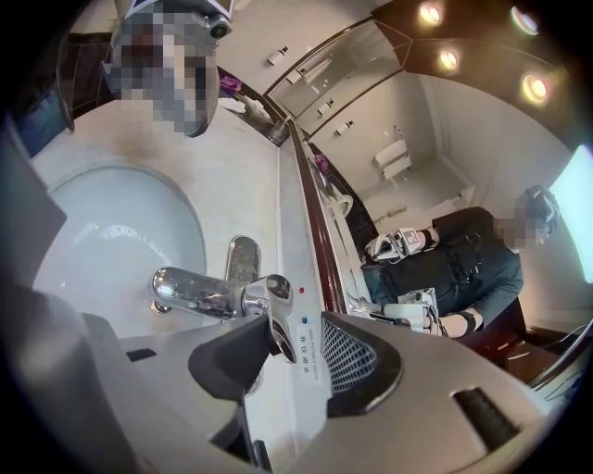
Input: Depth to point <292, 271>, please. Reply in plain English.
Output: In camera coordinates, point <292, 271> has a depth of 11.1 inches.
Input: Does point <188, 218> lie farther from the camera than the spout seen at <190, 292>?
Output: Yes.
Input: what's the gap in depth from point <194, 308> to point <384, 118>
Reply in plain English.
Output: How much farther point <384, 118> is than point <194, 308> from the camera: 33.4 inches.
Input: Depth of point <259, 166> from the viewer? Reply in plain English.
Output: The camera sees point <259, 166> at a depth of 17.8 inches.
Input: Estimate the camera's range to point <277, 150>. Reply in plain English.
Output: The depth at point <277, 150> is 25.6 inches.
Input: distance camera point <361, 168>
Reply in plain English.
Output: From the lens, point <361, 168> is about 55.2 inches away.
